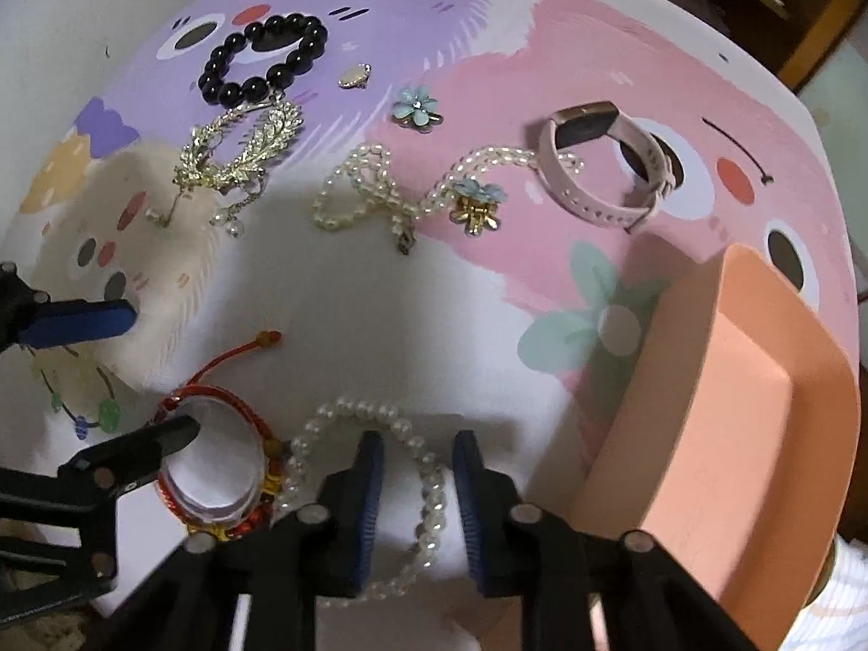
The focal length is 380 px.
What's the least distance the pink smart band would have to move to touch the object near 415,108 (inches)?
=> 1.8 in
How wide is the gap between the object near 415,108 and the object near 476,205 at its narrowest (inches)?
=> 1.3 in
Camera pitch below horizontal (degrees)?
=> 76°
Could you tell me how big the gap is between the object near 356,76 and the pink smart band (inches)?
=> 3.8 in
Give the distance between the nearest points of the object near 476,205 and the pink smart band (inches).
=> 0.7 in
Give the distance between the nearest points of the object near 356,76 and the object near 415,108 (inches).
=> 1.2 in
